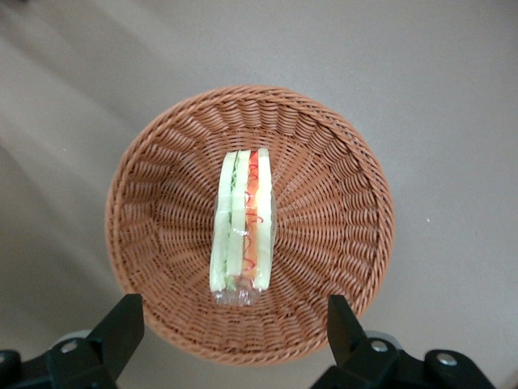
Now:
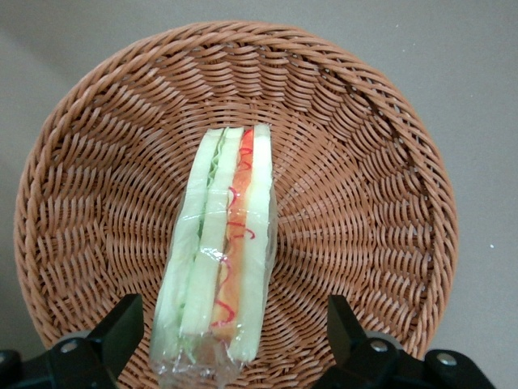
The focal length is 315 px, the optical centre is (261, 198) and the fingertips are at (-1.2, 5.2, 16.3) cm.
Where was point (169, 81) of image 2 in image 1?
[200, 123]
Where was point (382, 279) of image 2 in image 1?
[350, 246]
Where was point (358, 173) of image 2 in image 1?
[330, 175]
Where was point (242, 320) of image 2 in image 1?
[259, 267]
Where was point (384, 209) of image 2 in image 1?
[349, 198]
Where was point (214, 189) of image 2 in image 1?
[235, 193]
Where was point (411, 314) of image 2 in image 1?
[368, 267]
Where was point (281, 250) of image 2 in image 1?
[280, 230]
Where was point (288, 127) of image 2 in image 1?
[280, 147]
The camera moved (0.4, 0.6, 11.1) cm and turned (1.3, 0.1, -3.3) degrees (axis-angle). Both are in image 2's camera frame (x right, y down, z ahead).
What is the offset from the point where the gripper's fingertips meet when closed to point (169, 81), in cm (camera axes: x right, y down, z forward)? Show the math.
In image 1: (200, 123)
Lens distortion: small
Without the rotation = (200, 123) rotated by (-1.3, -0.1, 3.3) degrees = (204, 127)
Disparity in y = 127 - 81 = 46 px
Pixels from centre = 127 - 198 = -71 px
Depth = (focal length * move down - pixels from centre * move ahead) / disparity = (315 * 0.6 - (-71) * 11.1) / 46 = (189 - (-788.1)) / 46 = 977.1 / 46 = 21.2 cm
Right of the camera = (x - centre x) * depth / focal length = (169 - 261) * 21.2 / 315 = -6.2 cm
Down from the camera = (y - centre y) * depth / focal length = (81 - 198) * 21.2 / 315 = -7.9 cm
Offset = (right, down, depth) - fingertips = (-6.2, -7.9, 21.2) - (-1.2, 5.2, 16.3) = (-5.0, -13.1, 4.9) cm
Between the fingers? no
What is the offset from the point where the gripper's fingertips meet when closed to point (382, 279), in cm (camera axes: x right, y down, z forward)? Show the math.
In image 1: (350, 246)
Lens distortion: small
Without the rotation = (350, 246) rotated by (-1.3, -0.1, 3.3) degrees = (347, 258)
Disparity in x = 347 - 382 = -35 px
Pixels from centre = 347 - 261 = 86 px
Depth = (focal length * move right - pixels from centre * move ahead) / disparity = (315 * 0.4 - 86 * 11.1) / (-35) = (126 - 954.6) / (-35) = -828.6 / (-35) = 23.7 cm
Right of the camera = (x - centre x) * depth / focal length = (382 - 261) * 23.7 / 315 = 9.1 cm
Down from the camera = (y - centre y) * depth / focal length = (279 - 198) * 23.7 / 315 = 6.1 cm
Offset = (right, down, depth) - fingertips = (9.1, 6.1, 23.7) - (-1.2, 5.2, 16.3) = (10.3, 0.9, 7.4) cm
Between the fingers? no
